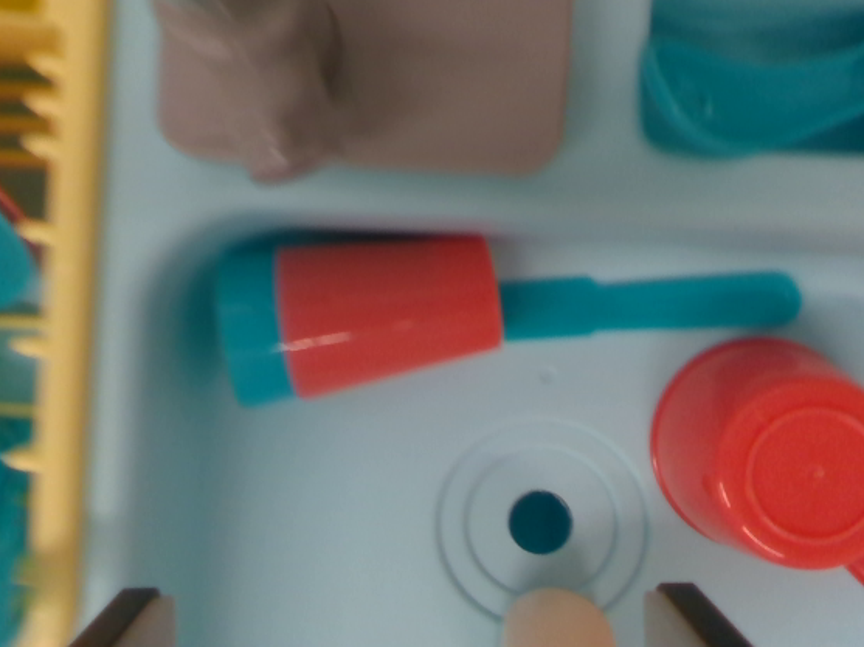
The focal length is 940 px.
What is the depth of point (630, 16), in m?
0.202
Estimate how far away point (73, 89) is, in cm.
20.1
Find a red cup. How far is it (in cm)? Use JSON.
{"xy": [774, 453], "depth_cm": 22.3}
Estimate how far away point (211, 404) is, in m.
0.259
